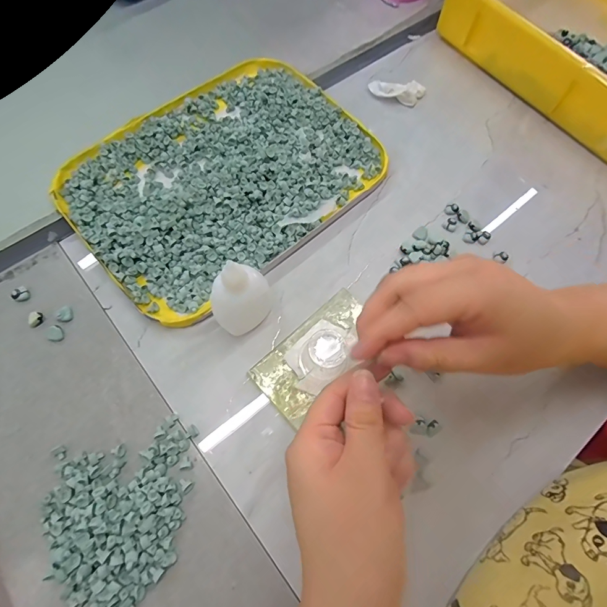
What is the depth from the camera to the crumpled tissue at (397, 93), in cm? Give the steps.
Edge pixels: (368, 90), (425, 90)
True size across the view ≈ 6.2 cm
Size in pixels = 425 − 368 = 57 px
Focal length ≈ 360 px
Distance from the camera = focal length × true size / size in pixels = 360 × 6.2 / 57 = 39.2 cm
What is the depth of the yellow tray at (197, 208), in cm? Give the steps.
Edge pixels: (101, 264), (331, 100)
True size across the view ≈ 26.5 cm
Size in pixels = √((331 − 101)² + (264 − 100)²) = 282 px
Distance from the camera = focal length × true size / size in pixels = 360 × 26.5 / 282 = 33.8 cm
